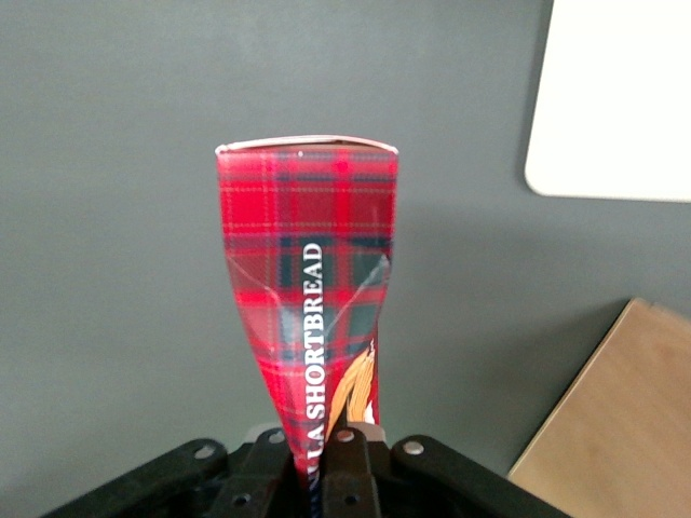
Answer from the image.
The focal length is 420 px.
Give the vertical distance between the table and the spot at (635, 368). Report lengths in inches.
3.3 inches

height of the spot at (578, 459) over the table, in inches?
4.1 inches

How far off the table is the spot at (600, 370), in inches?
1.6 inches

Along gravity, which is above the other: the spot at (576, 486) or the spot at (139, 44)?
the spot at (576, 486)

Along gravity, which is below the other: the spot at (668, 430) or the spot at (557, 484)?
the spot at (557, 484)

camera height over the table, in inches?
21.0 inches

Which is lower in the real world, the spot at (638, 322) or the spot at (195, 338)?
the spot at (195, 338)

